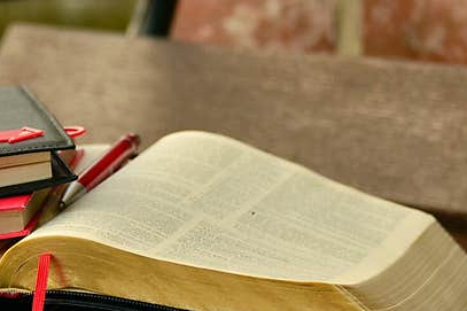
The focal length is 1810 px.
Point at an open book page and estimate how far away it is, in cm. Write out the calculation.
Position in the image: (240, 215)
Edges: (40, 228), (415, 235)
Span in the image = sqrt((415 - 40)^2 + (235 - 228)^2) = 375 px
Real span ≈ 13.2 cm
Distance from the camera = focal length * real span / span in the image = 1810 * 13.2 / 375 = 63.7 cm
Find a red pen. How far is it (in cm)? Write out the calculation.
Position in the image: (103, 168)
Edges: (61, 204), (138, 137)
Span in the image = sqrt((138 - 61)^2 + (204 - 137)^2) = 102 px
Real span ≈ 4.0 cm
Distance from the camera = focal length * real span / span in the image = 1810 * 4.0 / 102 = 71.0 cm
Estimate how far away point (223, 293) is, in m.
0.594
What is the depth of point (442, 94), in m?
0.810
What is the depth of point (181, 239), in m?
0.608
